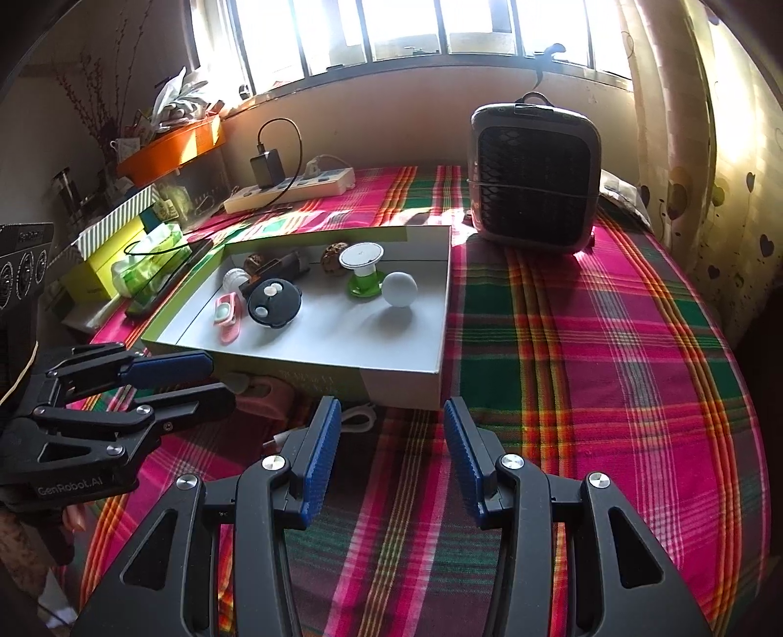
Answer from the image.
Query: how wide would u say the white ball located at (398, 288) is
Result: 2.6 cm.
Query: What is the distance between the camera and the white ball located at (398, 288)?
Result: 20.9 cm.
